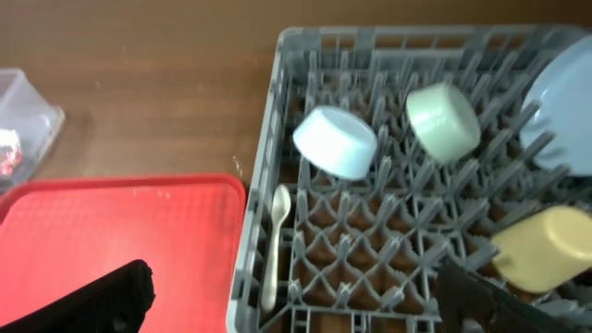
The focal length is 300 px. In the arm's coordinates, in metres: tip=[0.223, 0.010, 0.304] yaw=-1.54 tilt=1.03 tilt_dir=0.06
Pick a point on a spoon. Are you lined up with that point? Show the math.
Spoon: at (275, 242)
Where the gripper would land if it went straight down: below the image
Offset right in the image ≈ -0.039 m
Offset up in the image ≈ 0.112 m
Image right, in the arm's axes = (cos(yaw), sin(yaw)) = (cos(-1.54), sin(-1.54)) = (0.031, -1.000)
Image up, in the arm's axes = (-sin(yaw), cos(yaw)) = (1.000, 0.031)
Move = offset right × image right + offset up × image up = -0.039 × (0.031, -1.000) + 0.112 × (1.000, 0.031) = (0.111, 0.042) m
Target = tip + move = (0.223, 0.010) + (0.111, 0.042) = (0.334, 0.052) m
Length of the move = √(0.111² + 0.042²) = 0.119 m
Lined up (within 0.02 m)? 0.119 ≥ 0.02, so no
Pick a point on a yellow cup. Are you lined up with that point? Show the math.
Yellow cup: at (546, 248)
Where the gripper would land if it went straight down: below the image
Offset right in the image ≈ 0.247 m
Offset up in the image ≈ 0.079 m
Image right, in the arm's axes = (cos(yaw), sin(yaw)) = (cos(-1.54), sin(-1.54)) = (0.031, -1.000)
Image up, in the arm's axes = (-sin(yaw), cos(yaw)) = (1.000, 0.031)
Move = offset right × image right + offset up × image up = 0.247 × (0.031, -1.000) + 0.079 × (1.000, 0.031) = (0.087, -0.245) m
Target = tip + move = (0.223, 0.010) + (0.087, -0.245) = (0.310, -0.235) m
Length of the move = √(0.087² + (-0.245)²) = 0.260 m
Lined up (within 0.02 m)? 0.260 ≥ 0.02, so no
